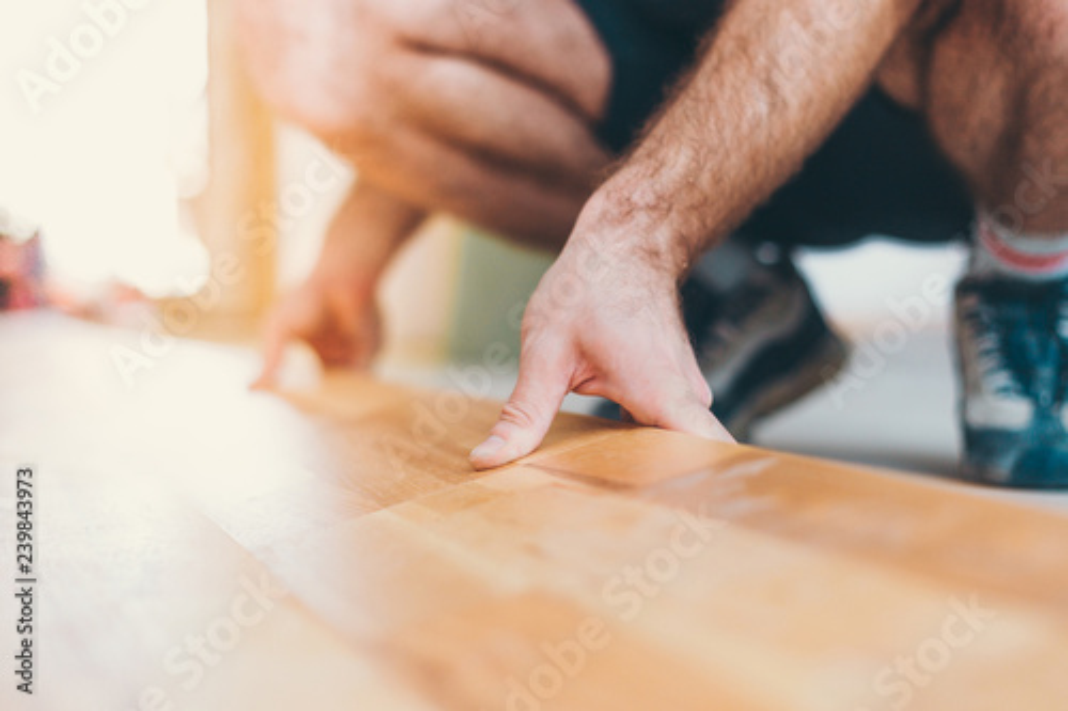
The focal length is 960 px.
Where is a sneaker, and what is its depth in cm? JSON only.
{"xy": [755, 336], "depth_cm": 68.1}
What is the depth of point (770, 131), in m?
0.48
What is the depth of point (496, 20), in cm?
68.3
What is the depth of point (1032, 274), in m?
0.59
